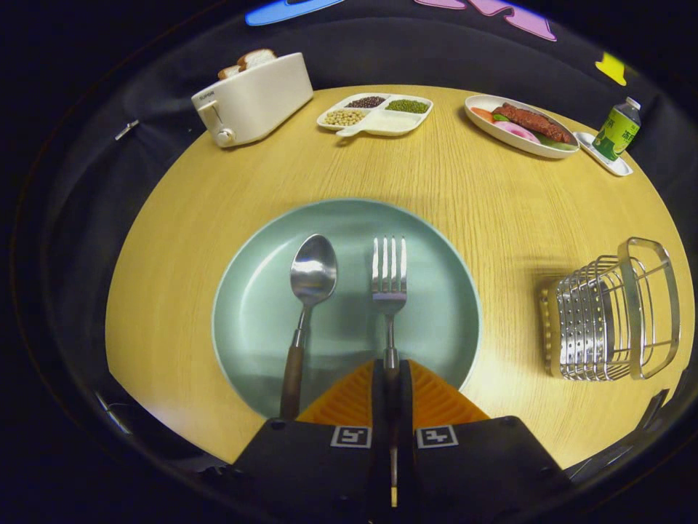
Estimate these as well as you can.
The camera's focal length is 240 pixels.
Taking depth into account, the oval dish at x=521, y=125 and the table at x=491, y=189 are 192 millimeters apart.
In this image, the depth of the divided dish at x=376, y=113 is roughly 286 millimeters.
The depth at the green plate at x=254, y=320 is 180 millimeters.
Along the camera's viewing axis, the spoon at x=311, y=280 is 186 millimeters out.
By my estimate, the table at x=491, y=189 is 208 millimeters from the camera.
A straight line from the green plate at x=254, y=320 to pixel x=547, y=360 would be 241 millimeters long.
From the lens, the oval dish at x=521, y=125 is about 235 millimeters away.
